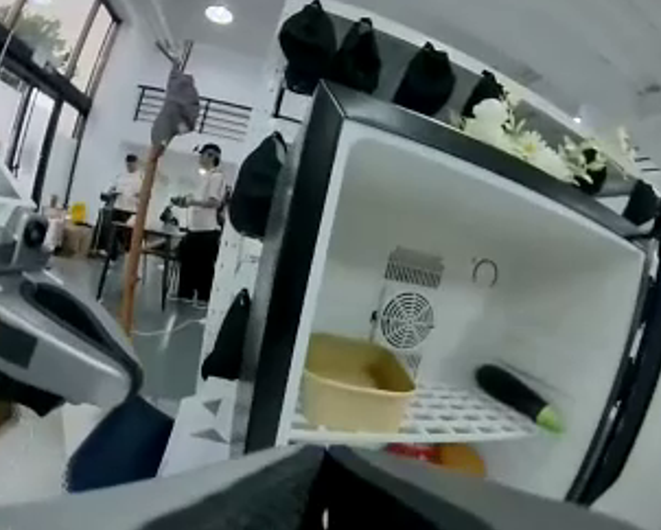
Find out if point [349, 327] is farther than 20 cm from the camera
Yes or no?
Yes
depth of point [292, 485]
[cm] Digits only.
8.8
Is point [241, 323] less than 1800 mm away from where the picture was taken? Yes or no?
Yes
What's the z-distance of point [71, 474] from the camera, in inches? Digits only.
12.8
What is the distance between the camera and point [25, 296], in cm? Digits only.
14.3
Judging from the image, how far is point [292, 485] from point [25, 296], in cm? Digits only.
17.4
